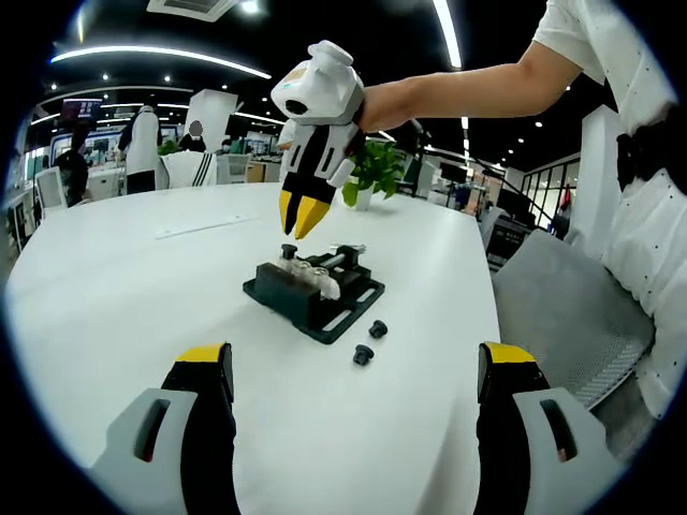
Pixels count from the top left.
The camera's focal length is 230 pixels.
Depth-wise, which is further back, the point at <320, 442> or the point at <245, 179>?
Answer: the point at <245, 179>
How far off is the point at <321, 371> from the point at <229, 263>? A rough figure will do. Write numbers in words.
Answer: twenty-four centimetres
Would you say the point at <321, 371> or the point at <422, 300> is farther from the camera?
Answer: the point at <422, 300>
What is the Euclidean distance between the point at <245, 179> and the point at <448, 312>? A rough figure will do. Write numbers in words.
Answer: two hundred ninety-nine centimetres
